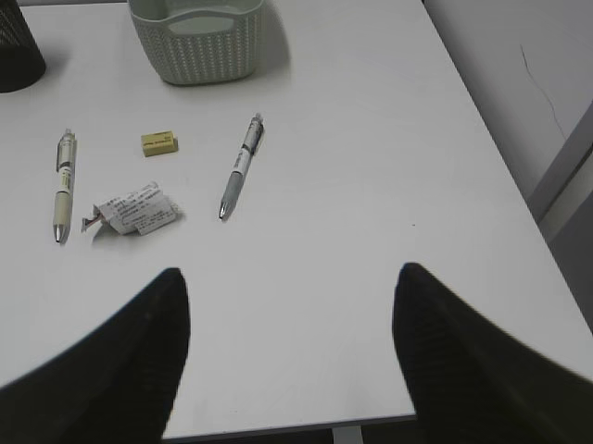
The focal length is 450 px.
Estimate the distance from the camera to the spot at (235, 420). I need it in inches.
12.3 inches

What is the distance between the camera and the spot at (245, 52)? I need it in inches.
20.1 inches

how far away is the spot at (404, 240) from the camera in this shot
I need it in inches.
16.0 inches

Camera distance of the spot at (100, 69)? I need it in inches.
21.7 inches

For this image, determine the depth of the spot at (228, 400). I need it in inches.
12.6 inches

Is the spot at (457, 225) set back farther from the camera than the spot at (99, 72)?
no

